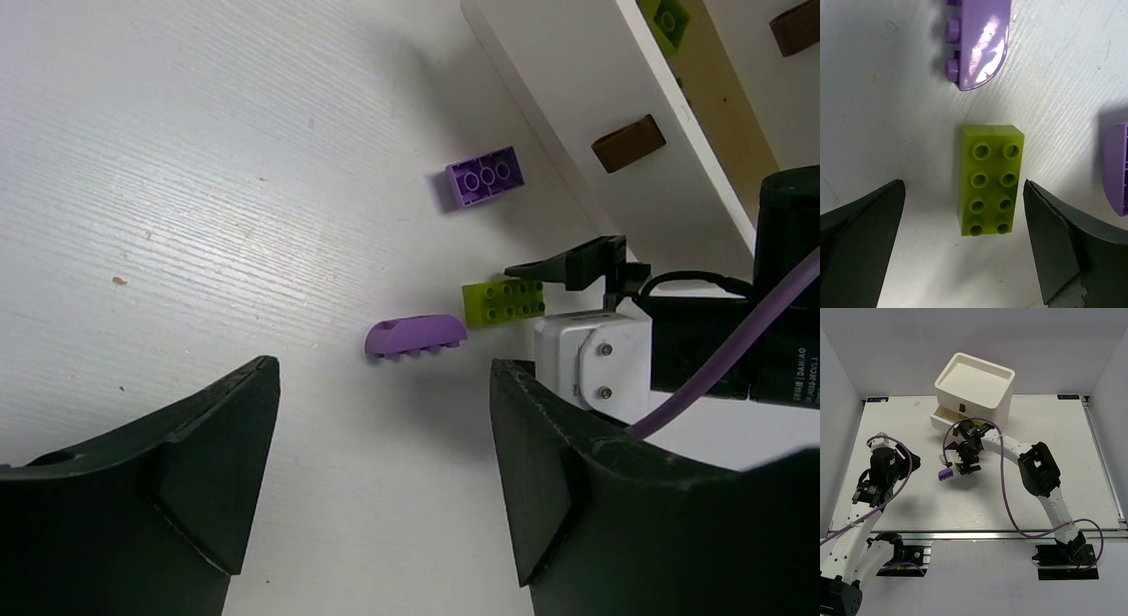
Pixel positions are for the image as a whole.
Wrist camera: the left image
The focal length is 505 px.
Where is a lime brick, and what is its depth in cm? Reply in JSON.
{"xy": [502, 301], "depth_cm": 38.0}
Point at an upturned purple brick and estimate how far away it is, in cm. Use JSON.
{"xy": [484, 177], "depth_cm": 37.7}
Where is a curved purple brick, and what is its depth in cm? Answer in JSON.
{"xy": [413, 336], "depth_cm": 32.3}
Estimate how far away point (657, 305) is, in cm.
27.2
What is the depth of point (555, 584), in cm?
8.7
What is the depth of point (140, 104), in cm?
27.9
